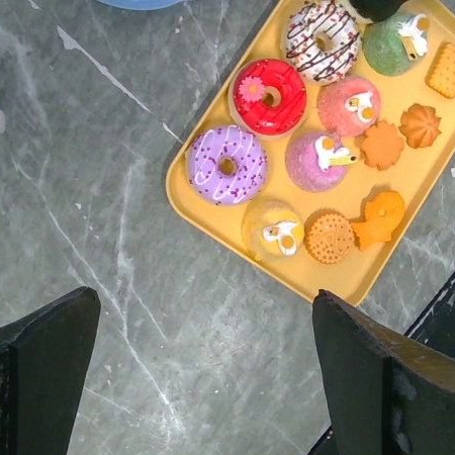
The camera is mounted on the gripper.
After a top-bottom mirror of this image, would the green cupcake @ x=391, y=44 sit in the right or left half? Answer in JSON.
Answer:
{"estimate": "right"}
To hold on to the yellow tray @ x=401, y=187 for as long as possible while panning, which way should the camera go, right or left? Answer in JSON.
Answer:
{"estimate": "right"}
